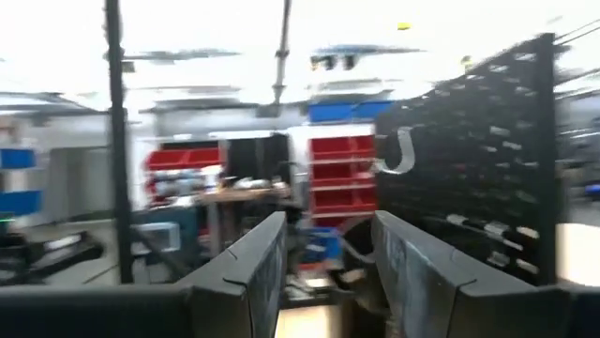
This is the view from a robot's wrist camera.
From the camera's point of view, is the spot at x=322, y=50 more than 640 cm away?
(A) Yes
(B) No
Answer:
(B)
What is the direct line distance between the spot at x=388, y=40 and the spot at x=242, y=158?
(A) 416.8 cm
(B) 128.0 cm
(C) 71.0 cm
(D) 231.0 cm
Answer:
(D)
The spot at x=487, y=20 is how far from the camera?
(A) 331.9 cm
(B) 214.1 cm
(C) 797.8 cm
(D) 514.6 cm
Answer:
(A)
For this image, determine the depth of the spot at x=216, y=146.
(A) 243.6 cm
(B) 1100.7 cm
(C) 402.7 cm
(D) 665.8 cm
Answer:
(C)
